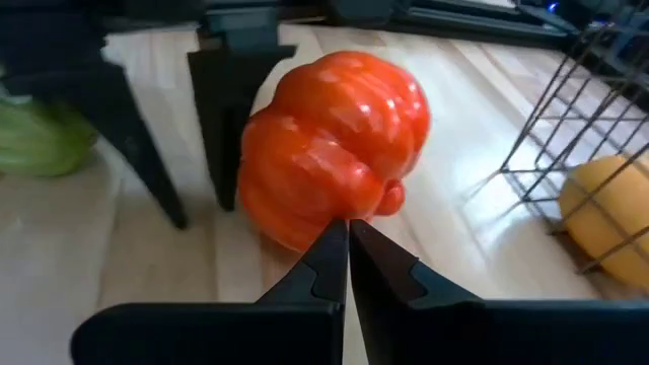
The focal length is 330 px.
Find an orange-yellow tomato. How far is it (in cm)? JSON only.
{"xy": [332, 143], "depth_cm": 11.5}
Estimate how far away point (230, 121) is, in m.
0.134
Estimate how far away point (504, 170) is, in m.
0.229
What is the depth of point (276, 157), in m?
0.114
